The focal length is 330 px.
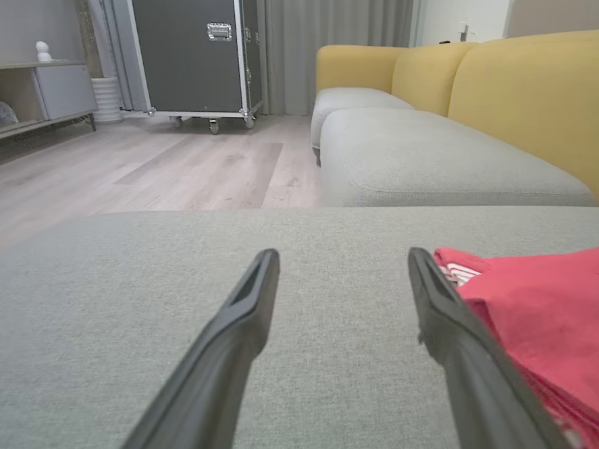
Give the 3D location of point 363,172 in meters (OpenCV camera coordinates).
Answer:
(0.137, -0.111, 0.694)

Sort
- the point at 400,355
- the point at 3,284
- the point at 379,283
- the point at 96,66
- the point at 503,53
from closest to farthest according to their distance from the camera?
1. the point at 400,355
2. the point at 379,283
3. the point at 3,284
4. the point at 503,53
5. the point at 96,66

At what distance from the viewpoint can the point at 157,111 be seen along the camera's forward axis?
2.574 metres

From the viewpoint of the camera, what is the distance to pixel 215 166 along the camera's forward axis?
74.64 inches

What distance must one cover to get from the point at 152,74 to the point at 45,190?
1271mm

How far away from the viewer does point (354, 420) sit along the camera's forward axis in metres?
0.175

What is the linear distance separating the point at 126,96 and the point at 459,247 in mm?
3903

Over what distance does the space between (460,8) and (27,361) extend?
2684mm

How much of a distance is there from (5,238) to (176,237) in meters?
1.170

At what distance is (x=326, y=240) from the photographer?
34.6 cm

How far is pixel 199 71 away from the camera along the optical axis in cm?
243.6

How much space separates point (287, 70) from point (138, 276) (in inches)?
138.75

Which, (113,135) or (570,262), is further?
(113,135)

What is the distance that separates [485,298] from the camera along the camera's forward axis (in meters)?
0.189

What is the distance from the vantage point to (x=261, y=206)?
1386 millimetres

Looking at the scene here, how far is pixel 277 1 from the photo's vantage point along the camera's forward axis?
3.186m

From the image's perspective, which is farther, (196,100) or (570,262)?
(196,100)

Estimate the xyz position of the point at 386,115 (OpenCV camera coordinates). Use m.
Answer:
(0.334, -0.421, 1.243)

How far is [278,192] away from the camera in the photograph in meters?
1.524

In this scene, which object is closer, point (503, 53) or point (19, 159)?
point (503, 53)

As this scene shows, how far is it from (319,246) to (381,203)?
1.065 ft

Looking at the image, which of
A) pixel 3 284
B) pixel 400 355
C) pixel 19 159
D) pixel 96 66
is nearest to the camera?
pixel 400 355

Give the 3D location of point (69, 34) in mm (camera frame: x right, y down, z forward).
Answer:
(-1873, -1556, 2868)
